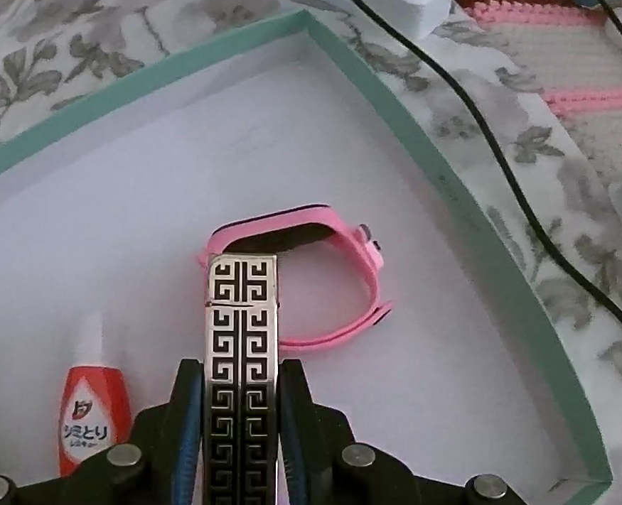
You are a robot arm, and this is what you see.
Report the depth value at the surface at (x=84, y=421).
0.121 metres.
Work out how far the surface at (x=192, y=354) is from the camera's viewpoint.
0.151 metres.
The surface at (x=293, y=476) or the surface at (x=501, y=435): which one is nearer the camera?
The surface at (x=293, y=476).
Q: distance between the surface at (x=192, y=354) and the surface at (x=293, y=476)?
0.080 metres.
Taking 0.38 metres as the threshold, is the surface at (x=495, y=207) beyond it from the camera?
No.
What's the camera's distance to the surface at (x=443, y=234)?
0.167 metres.
